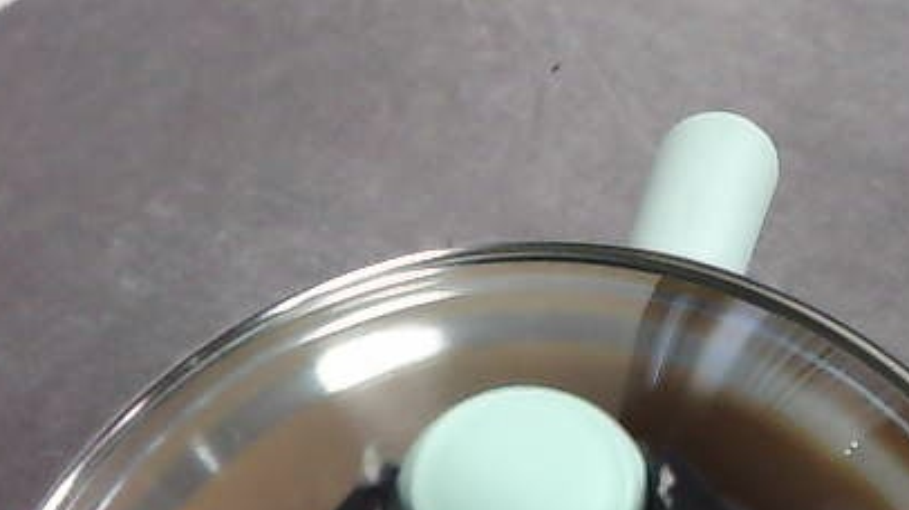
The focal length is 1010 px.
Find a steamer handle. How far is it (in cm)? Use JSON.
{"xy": [708, 186], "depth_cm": 24.9}
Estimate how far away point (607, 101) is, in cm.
46.8
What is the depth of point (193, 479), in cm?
17.5
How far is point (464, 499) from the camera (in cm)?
11.3
